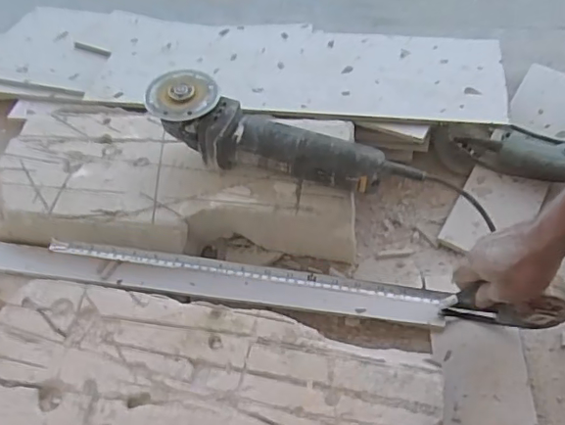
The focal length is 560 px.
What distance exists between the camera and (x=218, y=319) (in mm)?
575

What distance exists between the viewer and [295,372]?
540mm

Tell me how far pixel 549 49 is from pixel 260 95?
517 mm

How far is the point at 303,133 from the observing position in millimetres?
640

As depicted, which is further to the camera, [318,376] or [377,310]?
[377,310]

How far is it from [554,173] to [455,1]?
470 millimetres

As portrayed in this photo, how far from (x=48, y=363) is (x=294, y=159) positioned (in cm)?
33.0

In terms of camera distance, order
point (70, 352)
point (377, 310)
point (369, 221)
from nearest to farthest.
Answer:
point (70, 352), point (377, 310), point (369, 221)

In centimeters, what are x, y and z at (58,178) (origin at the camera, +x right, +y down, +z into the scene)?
(-27.9, -4.2, 71.3)

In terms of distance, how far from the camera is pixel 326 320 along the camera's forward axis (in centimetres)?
66.1

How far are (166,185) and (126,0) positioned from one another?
0.576 metres

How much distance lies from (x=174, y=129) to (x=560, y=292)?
459 millimetres

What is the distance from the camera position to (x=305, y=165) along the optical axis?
63.4cm

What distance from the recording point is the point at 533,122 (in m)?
0.806

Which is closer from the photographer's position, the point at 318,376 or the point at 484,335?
the point at 318,376

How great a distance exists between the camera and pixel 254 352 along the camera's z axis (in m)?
0.555

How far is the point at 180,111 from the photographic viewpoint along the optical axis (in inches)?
24.89

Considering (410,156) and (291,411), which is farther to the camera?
(410,156)

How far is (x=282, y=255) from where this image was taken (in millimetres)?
717

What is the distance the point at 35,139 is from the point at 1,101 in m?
0.220

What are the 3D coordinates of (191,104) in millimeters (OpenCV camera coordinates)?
(-103, -123, 638)

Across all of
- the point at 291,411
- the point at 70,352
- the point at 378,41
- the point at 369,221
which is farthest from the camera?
the point at 378,41

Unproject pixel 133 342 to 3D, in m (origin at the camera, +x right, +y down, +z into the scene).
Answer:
(-0.150, 0.131, 0.576)
